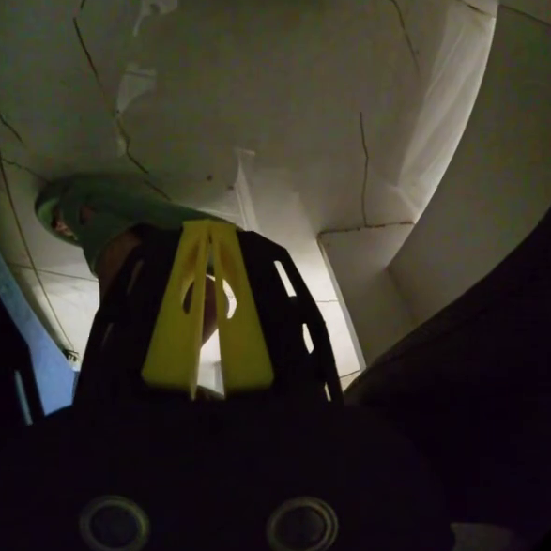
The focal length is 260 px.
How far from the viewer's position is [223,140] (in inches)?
9.12

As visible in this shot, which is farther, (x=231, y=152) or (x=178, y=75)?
(x=231, y=152)

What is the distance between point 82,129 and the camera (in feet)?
0.57

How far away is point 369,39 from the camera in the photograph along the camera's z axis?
0.571 feet

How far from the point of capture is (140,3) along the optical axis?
106 millimetres

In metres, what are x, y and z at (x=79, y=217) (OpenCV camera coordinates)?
(-0.202, -0.055, 0.219)

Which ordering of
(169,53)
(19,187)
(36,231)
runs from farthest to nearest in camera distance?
(36,231), (19,187), (169,53)

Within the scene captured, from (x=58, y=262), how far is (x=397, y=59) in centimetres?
52.0

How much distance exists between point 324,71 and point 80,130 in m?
0.24

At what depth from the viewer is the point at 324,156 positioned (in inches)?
10.92

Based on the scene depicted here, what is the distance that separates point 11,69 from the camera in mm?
99

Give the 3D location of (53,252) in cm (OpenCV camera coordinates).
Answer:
(-32.4, -2.0, 29.9)

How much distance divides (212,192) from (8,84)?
0.811 feet

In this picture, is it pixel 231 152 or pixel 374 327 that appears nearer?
pixel 231 152

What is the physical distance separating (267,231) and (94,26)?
0.31 meters

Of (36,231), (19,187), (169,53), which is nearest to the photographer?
(169,53)

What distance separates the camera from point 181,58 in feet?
0.51

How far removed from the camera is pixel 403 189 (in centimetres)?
35.7

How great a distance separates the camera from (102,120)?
6.92 inches

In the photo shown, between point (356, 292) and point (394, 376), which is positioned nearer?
point (394, 376)

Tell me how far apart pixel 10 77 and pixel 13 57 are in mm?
20

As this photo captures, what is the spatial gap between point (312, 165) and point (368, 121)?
8.1cm

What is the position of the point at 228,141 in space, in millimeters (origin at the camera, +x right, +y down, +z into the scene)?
(-42, -130, 233)
